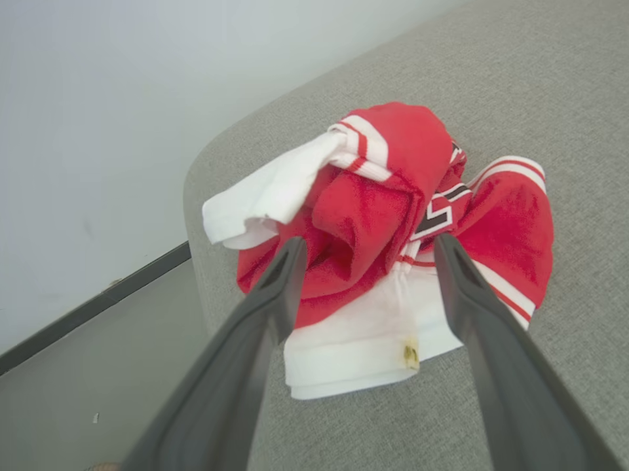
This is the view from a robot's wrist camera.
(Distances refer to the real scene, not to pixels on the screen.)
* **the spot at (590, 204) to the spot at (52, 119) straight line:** 0.630 m
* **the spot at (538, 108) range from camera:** 0.215 m
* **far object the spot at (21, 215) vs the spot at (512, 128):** the spot at (21, 215)
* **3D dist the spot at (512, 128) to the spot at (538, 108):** 0.028 m
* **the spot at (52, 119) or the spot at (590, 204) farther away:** the spot at (52, 119)
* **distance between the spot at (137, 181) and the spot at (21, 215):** 0.181 m
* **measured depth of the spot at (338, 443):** 0.150 m
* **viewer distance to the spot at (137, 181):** 0.607 m
